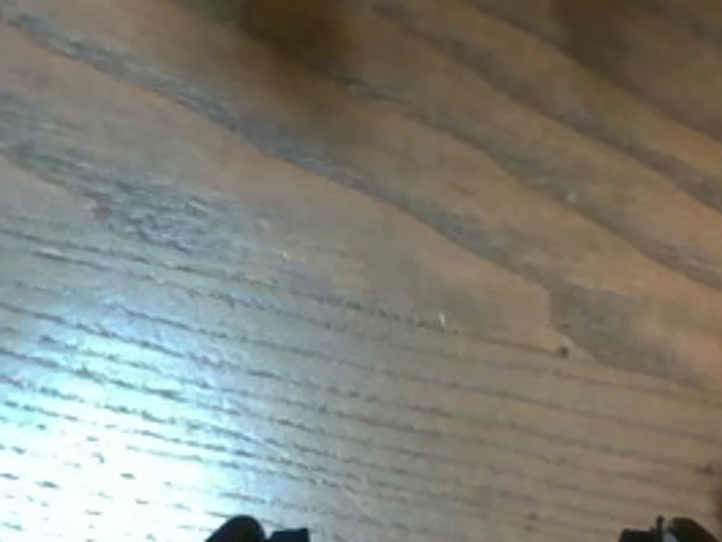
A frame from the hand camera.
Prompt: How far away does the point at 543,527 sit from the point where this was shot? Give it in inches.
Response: 7.0 in

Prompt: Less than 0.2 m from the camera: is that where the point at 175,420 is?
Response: yes

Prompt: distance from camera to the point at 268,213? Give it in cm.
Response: 14.9 cm

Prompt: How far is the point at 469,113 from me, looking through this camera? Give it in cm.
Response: 14.7 cm

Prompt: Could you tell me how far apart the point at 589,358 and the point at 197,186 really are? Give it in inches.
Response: 3.1 in

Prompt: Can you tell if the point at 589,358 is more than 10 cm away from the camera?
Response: yes

